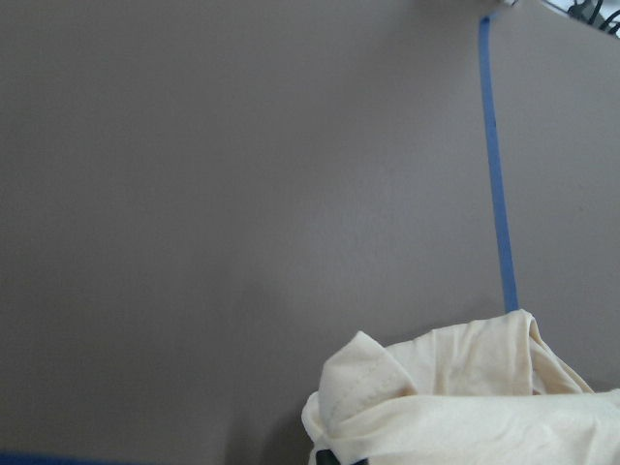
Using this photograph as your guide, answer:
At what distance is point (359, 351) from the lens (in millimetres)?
180

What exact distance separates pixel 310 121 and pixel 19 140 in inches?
5.96

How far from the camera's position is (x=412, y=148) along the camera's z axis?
291 millimetres

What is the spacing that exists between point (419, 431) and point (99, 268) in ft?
0.510

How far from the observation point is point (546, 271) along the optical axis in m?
0.291

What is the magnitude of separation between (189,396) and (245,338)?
3.5 centimetres

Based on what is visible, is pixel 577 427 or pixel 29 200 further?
pixel 577 427

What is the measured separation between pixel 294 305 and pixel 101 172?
0.115 m

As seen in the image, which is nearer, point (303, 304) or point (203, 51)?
point (303, 304)

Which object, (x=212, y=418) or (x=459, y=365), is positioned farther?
(x=459, y=365)

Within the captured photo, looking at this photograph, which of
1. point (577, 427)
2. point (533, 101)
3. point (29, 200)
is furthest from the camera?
point (533, 101)

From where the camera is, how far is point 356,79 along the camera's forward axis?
0.296 meters

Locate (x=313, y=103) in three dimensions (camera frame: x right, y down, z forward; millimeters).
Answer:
(2, -81, 277)

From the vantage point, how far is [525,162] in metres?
0.322

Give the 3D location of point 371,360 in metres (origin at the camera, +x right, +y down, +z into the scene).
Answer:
(0.024, 0.050, 0.179)

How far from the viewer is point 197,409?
0.194 metres

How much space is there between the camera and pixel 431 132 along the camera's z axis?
0.302m

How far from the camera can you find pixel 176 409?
7.53 inches

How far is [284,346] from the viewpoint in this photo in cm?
21.6

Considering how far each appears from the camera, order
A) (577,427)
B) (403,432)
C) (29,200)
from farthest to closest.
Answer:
1. (577,427)
2. (29,200)
3. (403,432)

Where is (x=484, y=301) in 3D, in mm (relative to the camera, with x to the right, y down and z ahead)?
(103, 39, 265)

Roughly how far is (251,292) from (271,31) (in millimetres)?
171

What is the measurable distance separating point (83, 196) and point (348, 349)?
0.141 m
